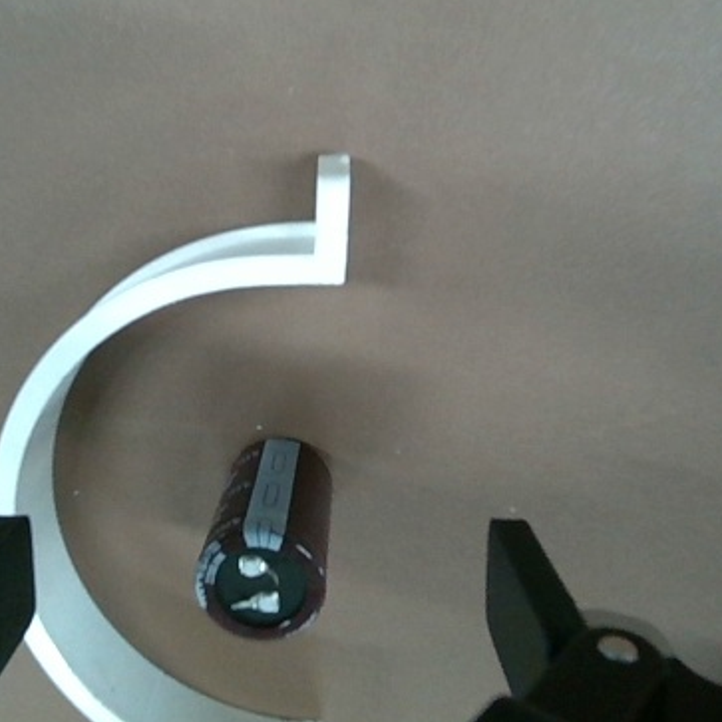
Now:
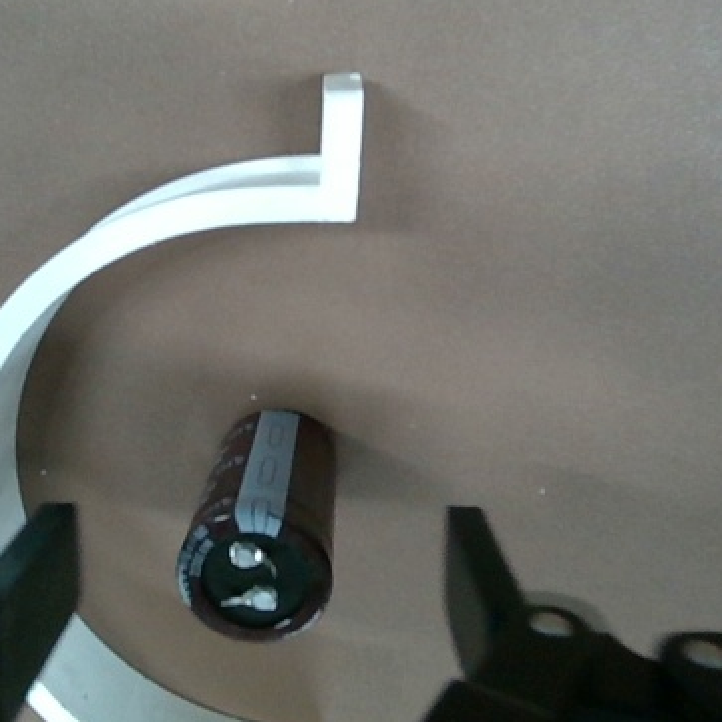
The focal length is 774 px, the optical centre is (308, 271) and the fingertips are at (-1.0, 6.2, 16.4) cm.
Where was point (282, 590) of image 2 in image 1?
[283, 596]
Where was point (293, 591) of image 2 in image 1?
[293, 597]
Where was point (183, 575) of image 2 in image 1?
[200, 583]
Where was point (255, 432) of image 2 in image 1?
[261, 460]
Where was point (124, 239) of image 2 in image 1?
[144, 301]
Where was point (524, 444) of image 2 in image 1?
[495, 468]
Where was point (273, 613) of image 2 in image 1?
[276, 615]
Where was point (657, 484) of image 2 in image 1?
[613, 503]
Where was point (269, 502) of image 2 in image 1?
[272, 521]
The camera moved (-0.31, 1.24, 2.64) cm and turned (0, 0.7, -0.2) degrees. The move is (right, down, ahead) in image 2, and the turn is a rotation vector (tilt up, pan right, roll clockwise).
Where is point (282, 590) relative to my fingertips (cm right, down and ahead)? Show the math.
Same point in image 1: (283, 596)
Lens distortion: small, but there's too little parallax to triangulate reliably
Depth: about 14.5 cm
Right of the camera = (x - centre x) * depth / focal length = (282 - 308) * 14.5 / 774 = -0.5 cm
Down from the camera = (y - centre y) * depth / focal length = (590 - 271) * 14.5 / 774 = 6.0 cm
Offset = (right, down, depth) - fingertips = (-0.5, 6.0, 14.5) - (-1.0, 6.2, 16.4) = (0.5, -0.2, -1.9) cm
Would closing now pinch that exact spot? yes
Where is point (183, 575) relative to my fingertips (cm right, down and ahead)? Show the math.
Same point in image 1: (200, 583)
Lens distortion: small
Without the rotation = (200, 583) rotated by (0, -0.7, 0.2) degrees = (189, 583)
Parallax in y = 583 - 575 = 8 px, too small to triangulate
Depth: about 14.6 cm
Right of the camera = (x - centre x) * depth / focal length = (183 - 308) * 14.6 / 774 = -2.4 cm
Down from the camera = (y - centre y) * depth / focal length = (575 - 271) * 14.6 / 774 = 5.7 cm
Offset = (right, down, depth) - fingertips = (-2.4, 5.7, 14.6) - (-1.0, 6.2, 16.4) = (-1.4, -0.5, -1.8) cm
Would closing now pinch that exact spot? yes
